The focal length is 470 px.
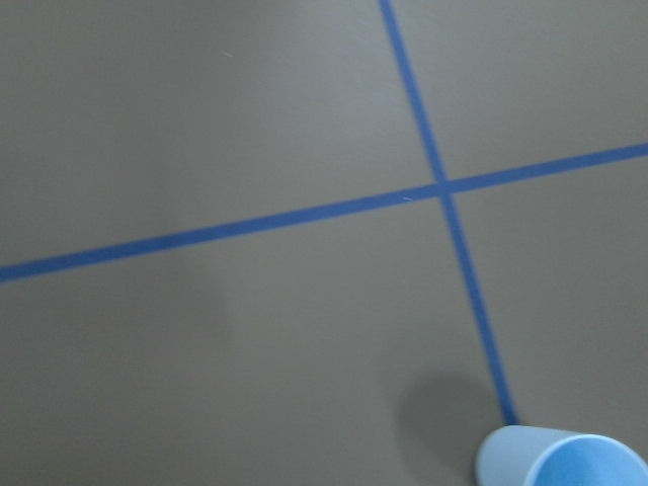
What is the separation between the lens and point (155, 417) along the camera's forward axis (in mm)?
304

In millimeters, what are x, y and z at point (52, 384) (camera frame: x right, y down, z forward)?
(-175, 90, 301)

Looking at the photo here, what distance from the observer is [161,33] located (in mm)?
347

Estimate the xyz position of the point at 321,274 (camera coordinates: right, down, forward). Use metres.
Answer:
(-0.002, 0.021, 0.329)

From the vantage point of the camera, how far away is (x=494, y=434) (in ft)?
1.028

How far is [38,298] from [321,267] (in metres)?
0.188

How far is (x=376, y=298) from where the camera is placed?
0.330 meters

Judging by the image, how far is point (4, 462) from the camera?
29.1 centimetres

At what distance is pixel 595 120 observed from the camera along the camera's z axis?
1.212ft

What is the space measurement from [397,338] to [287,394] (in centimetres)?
8.4

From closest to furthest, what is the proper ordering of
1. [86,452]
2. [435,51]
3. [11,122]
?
[86,452] → [11,122] → [435,51]

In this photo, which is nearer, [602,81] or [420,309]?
[420,309]

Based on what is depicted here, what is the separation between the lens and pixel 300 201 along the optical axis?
0.336 m

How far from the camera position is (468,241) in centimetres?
34.4

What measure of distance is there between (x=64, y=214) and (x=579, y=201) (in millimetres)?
373

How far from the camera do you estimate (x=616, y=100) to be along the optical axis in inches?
14.74

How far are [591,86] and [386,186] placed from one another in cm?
19.0

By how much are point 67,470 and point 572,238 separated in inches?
15.02

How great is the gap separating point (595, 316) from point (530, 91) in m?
0.178

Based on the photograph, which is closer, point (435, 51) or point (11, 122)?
point (11, 122)

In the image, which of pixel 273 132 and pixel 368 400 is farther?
pixel 273 132

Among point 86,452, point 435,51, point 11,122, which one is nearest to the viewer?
point 86,452

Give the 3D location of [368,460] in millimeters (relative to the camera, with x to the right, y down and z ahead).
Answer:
(29, 143, 312)
